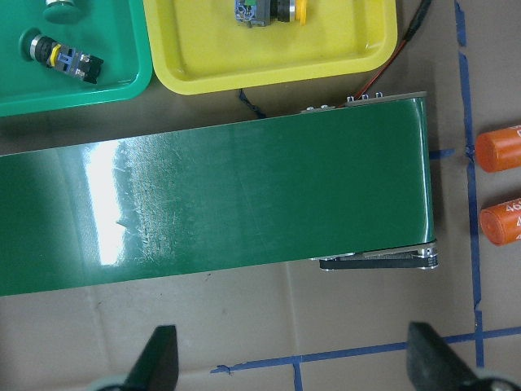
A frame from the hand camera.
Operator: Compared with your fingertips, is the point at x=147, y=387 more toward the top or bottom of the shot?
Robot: The point at x=147, y=387 is closer to the bottom edge than the fingertips.
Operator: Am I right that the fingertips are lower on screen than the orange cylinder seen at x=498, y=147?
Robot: Yes.
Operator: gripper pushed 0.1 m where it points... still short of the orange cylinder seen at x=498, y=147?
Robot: Yes.
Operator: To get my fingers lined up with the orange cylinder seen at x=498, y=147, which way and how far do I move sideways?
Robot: I'd say 25.7 cm right.
